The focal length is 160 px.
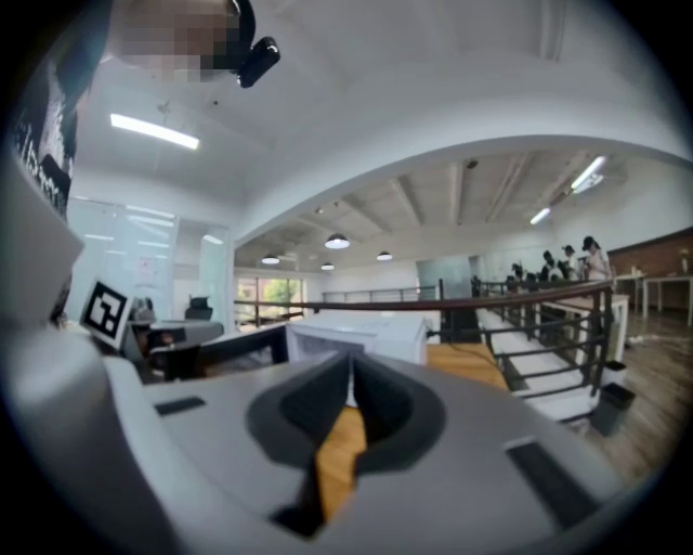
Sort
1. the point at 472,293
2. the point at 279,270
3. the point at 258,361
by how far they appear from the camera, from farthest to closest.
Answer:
the point at 279,270, the point at 472,293, the point at 258,361

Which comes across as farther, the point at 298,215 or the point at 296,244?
the point at 296,244

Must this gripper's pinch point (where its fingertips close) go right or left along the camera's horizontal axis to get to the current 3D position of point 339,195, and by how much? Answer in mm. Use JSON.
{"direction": "left", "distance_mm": 110}

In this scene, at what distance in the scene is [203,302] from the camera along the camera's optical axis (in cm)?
159.1

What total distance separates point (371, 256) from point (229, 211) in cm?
445.6

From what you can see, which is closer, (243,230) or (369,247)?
(243,230)

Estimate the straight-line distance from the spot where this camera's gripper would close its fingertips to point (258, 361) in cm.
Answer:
46.1

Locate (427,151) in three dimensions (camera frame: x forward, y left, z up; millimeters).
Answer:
(1048, -613, 970)

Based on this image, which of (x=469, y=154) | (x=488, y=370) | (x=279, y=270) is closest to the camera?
(x=488, y=370)

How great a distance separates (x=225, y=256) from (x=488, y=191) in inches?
231.39

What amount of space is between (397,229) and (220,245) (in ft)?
16.582

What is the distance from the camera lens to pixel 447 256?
14.965ft

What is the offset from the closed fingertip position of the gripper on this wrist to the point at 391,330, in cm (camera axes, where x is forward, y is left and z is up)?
(28.1, -11.0, -9.0)

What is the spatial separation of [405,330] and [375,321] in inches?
4.92

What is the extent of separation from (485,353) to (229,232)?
12.321 feet

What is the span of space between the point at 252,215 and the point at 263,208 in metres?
0.379

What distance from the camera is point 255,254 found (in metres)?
4.854

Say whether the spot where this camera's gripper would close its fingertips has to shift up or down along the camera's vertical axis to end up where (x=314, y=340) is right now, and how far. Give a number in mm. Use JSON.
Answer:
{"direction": "down", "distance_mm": 178}

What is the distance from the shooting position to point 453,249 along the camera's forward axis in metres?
4.475

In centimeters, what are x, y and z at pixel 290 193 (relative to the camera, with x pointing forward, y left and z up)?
(190.7, 76.7, 102.3)

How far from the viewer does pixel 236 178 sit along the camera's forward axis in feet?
8.590

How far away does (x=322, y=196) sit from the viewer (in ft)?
5.487

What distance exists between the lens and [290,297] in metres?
5.463

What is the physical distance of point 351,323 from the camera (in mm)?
480

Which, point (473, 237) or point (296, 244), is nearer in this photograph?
point (473, 237)

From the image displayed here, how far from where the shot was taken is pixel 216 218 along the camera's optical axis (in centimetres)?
236.4

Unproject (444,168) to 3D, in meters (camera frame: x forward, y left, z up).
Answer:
(2.758, -1.955, 2.164)
